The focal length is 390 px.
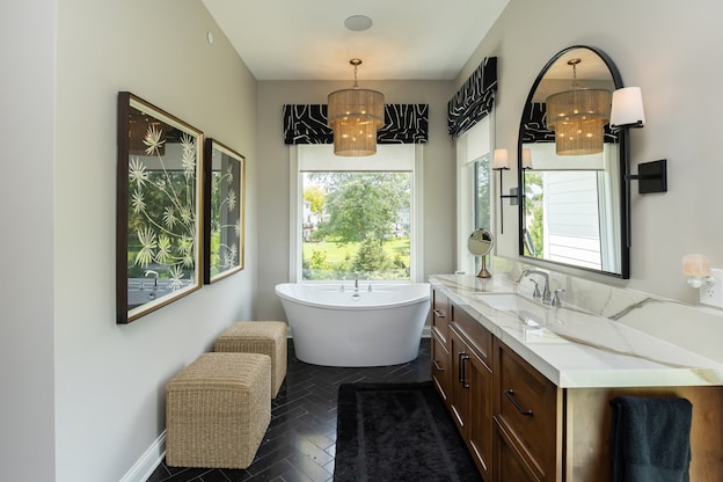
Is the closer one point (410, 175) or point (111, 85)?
point (111, 85)

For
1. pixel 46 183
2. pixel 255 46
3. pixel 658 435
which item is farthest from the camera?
pixel 255 46

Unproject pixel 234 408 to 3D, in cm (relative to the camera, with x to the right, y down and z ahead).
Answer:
(-67, 89, 208)

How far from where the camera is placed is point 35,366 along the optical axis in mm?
1440

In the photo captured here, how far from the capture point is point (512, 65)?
282 centimetres

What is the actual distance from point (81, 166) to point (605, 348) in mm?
2104

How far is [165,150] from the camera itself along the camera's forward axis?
218 cm

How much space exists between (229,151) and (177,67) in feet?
3.06

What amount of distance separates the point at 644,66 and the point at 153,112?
2.28 metres

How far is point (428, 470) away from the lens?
2.07 m

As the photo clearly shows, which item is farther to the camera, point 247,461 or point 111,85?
point 247,461

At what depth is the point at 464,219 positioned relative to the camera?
4.16 metres

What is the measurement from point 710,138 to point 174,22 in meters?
2.75

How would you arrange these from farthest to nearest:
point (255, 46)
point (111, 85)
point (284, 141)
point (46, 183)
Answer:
point (284, 141) > point (255, 46) > point (111, 85) > point (46, 183)

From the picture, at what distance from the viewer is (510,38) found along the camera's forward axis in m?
2.84

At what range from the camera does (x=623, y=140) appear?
1628mm

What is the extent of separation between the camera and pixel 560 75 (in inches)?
83.1

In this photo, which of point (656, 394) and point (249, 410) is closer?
point (656, 394)

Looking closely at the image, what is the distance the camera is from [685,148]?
138 centimetres

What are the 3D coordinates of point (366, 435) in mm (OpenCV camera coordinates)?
(33, 1210, 2433)

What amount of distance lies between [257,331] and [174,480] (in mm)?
1120

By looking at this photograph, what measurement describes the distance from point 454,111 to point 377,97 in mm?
1269

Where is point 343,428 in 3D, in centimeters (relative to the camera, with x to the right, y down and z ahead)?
(-12, 121, 252)
